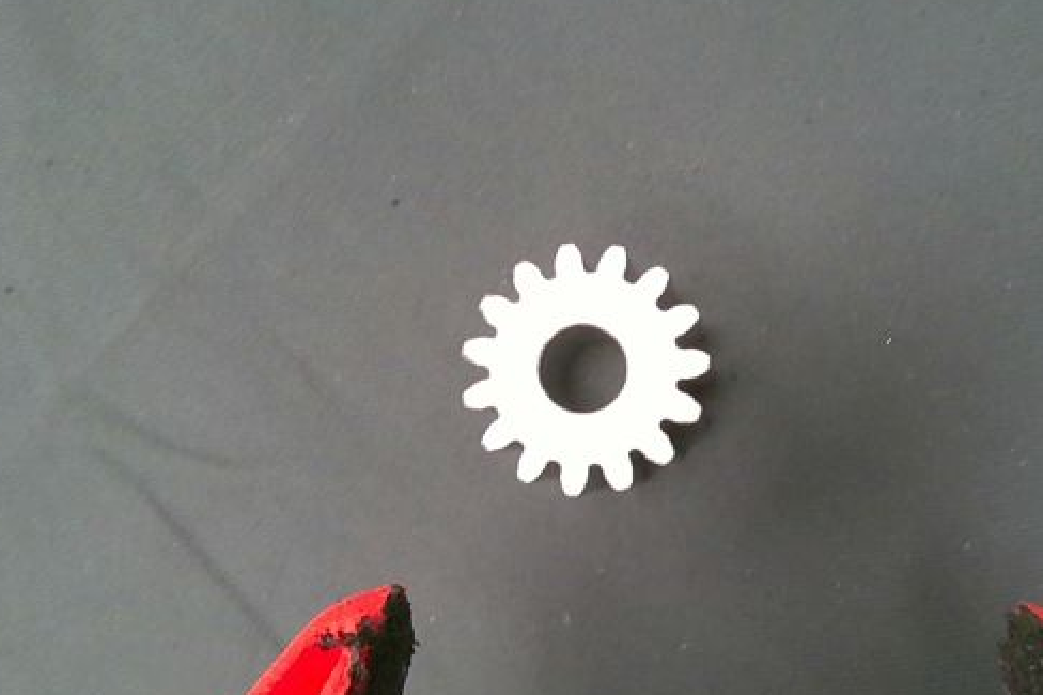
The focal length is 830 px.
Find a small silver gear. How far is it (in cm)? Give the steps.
Position in the image: (601, 298)
Edges: (518, 303), (672, 457)
Size in pixels = √((672 - 518)² + (457 - 303)²) = 218 px
Physical size ≈ 3.7 cm
Distance from the camera = focal length · physical size / size in pixels = 830 · 3.7 / 218 = 14.1 cm
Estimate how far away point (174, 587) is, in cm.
17.3
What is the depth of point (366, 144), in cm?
17.1
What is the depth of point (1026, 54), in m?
0.156
